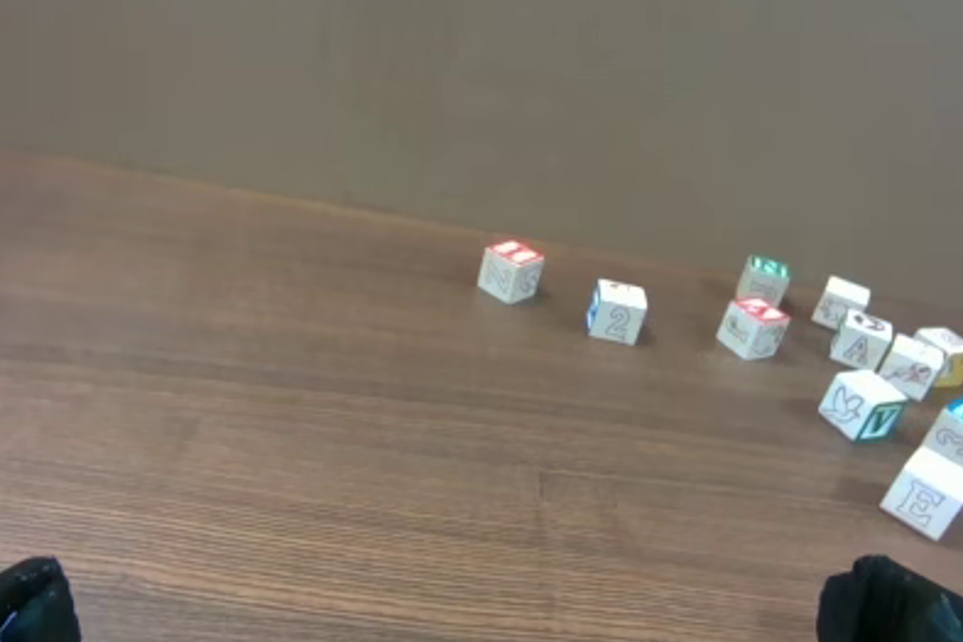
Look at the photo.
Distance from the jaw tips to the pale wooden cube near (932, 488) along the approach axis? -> 24.5 cm
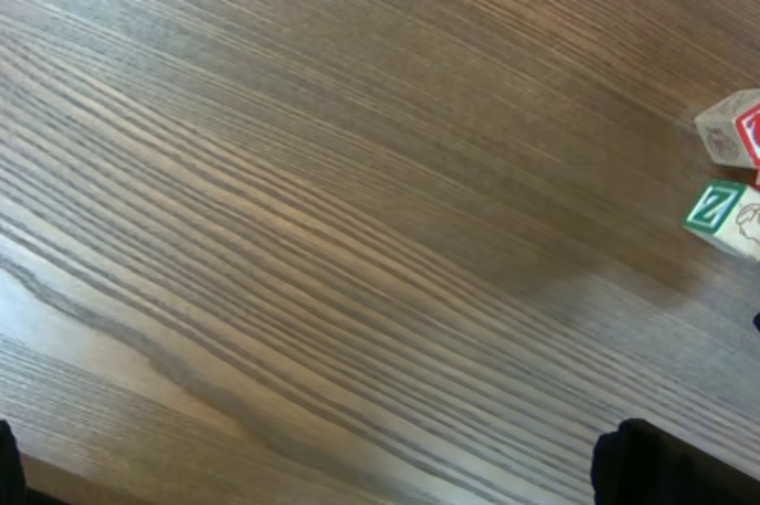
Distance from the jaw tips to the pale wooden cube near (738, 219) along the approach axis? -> 21.2 cm
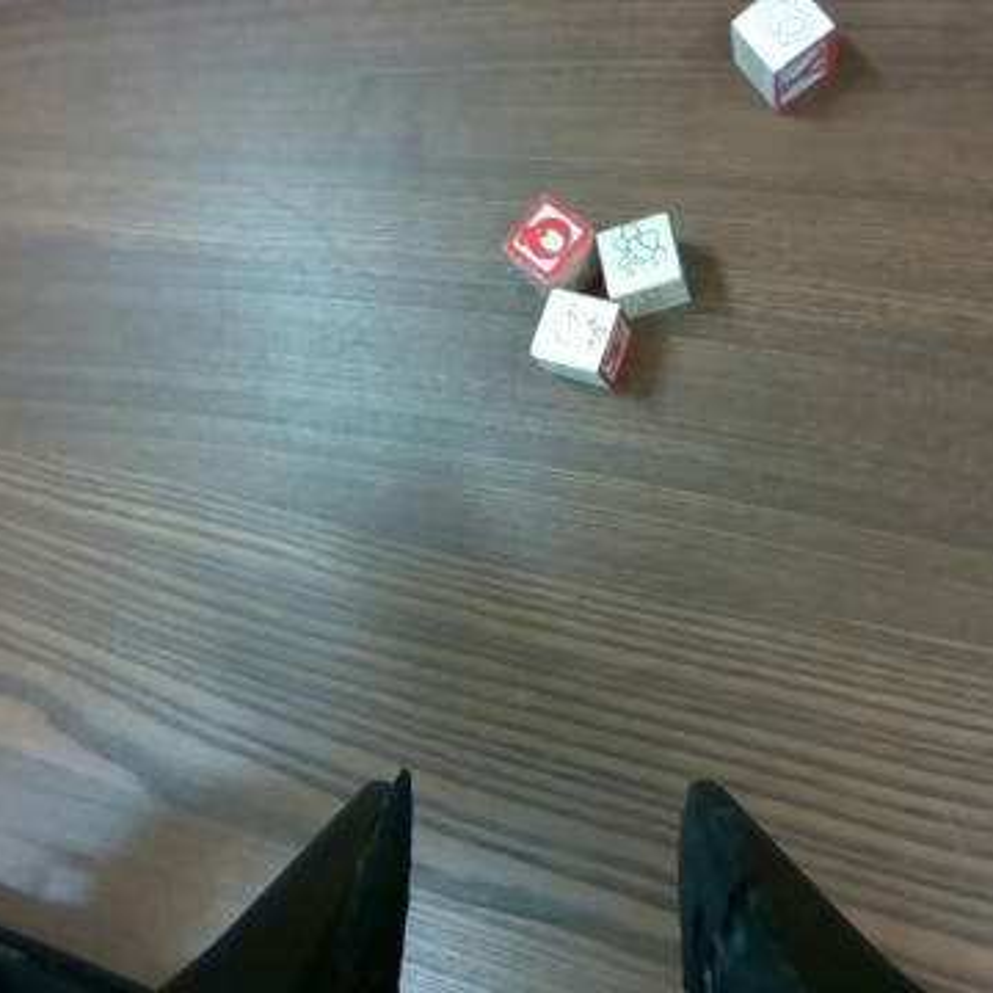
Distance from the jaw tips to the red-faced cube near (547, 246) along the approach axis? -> 31.0 cm
